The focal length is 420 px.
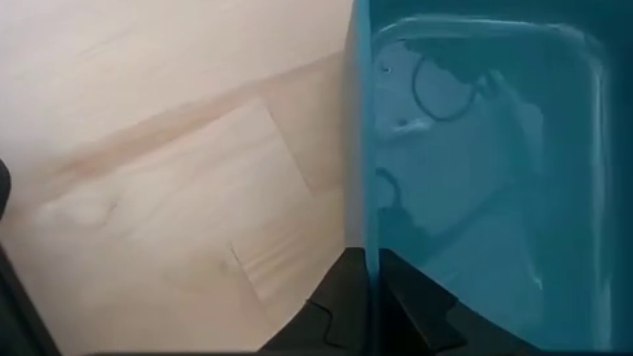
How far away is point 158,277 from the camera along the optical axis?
0.561ft

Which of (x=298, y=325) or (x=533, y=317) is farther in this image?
(x=533, y=317)

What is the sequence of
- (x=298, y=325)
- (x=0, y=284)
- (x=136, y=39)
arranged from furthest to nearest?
(x=136, y=39) > (x=0, y=284) > (x=298, y=325)

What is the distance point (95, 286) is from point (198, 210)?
0.052 meters

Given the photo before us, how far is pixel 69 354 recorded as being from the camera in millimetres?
169

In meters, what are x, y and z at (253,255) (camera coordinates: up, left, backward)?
(-0.032, 0.026, -0.173)

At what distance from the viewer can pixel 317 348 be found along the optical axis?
5.7cm

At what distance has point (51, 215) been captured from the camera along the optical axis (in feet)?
0.556

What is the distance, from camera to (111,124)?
0.171 m

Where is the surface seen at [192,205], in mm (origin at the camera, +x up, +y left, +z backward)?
(-11, 50, -172)

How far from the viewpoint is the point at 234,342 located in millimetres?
172

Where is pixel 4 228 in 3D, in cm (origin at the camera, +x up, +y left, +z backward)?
(-2.0, 12.5, -16.9)

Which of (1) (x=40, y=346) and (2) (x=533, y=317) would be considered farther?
(2) (x=533, y=317)

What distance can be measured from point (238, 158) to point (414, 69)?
0.080m

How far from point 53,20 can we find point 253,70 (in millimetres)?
81

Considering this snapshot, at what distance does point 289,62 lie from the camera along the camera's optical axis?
0.571 ft

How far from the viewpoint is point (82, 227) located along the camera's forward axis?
0.557ft

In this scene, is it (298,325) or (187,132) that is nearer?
(298,325)

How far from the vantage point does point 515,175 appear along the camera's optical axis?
17.4 cm

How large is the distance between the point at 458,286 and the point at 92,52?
0.579 feet

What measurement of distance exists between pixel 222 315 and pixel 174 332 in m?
0.021

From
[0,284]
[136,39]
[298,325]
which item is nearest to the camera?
[298,325]

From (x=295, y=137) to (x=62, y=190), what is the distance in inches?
3.77
